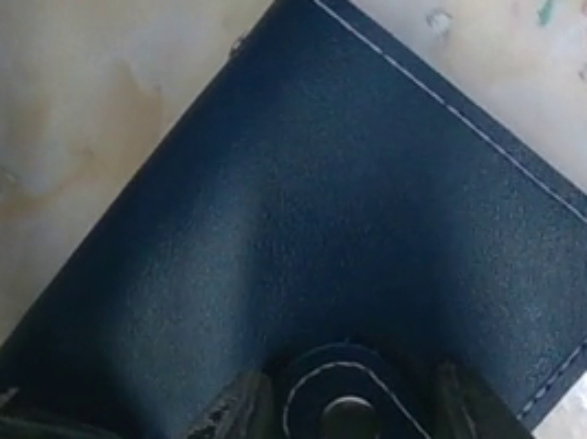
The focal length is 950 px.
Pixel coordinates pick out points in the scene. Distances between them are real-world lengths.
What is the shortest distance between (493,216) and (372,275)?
0.070ft

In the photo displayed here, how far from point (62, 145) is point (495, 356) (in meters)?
0.082

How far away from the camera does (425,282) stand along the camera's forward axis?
151 millimetres

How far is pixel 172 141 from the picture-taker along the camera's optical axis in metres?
0.156

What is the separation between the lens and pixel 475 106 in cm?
15.0

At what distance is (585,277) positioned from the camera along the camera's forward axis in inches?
5.88

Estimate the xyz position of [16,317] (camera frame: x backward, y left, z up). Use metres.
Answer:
(-0.171, 0.048, -0.017)

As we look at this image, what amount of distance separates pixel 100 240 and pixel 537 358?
0.073m

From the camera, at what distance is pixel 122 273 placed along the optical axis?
6.13 inches

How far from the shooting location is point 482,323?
0.494 feet

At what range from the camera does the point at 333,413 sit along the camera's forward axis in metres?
0.150

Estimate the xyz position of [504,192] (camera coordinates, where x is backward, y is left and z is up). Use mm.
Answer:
(-149, -34, 4)

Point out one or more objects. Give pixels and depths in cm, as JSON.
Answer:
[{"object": "navy holder", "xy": [333, 227], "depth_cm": 15.2}]

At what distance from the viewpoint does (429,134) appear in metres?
0.150

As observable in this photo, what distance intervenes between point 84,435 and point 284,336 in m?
0.034
